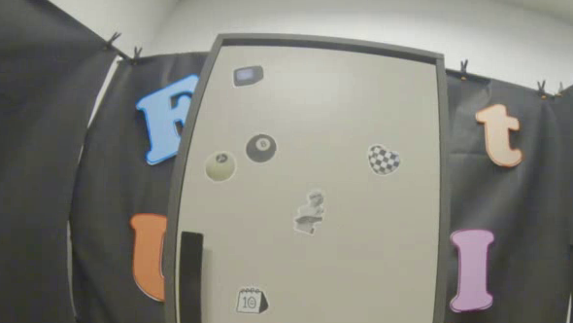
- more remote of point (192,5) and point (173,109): point (192,5)
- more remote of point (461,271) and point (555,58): point (555,58)
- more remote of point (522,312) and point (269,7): point (269,7)
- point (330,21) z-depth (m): 1.6
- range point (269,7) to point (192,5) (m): 0.6
